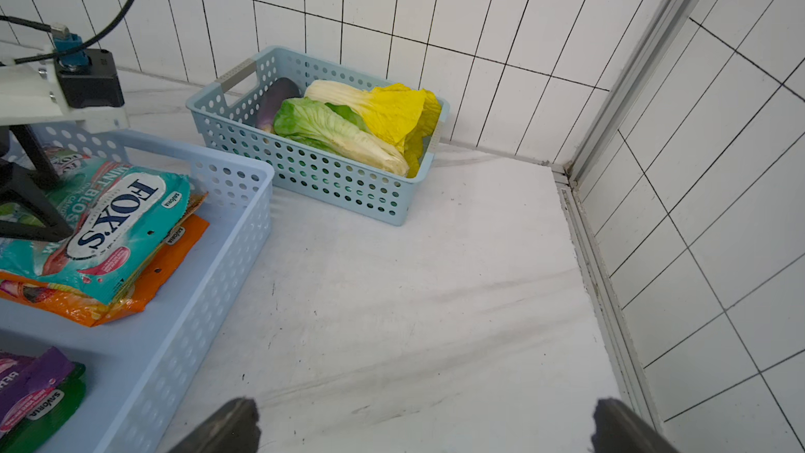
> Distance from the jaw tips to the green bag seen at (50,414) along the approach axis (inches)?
4.0 in.
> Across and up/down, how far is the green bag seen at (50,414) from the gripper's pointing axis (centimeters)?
Left by 27.5 cm, down by 14.4 cm.
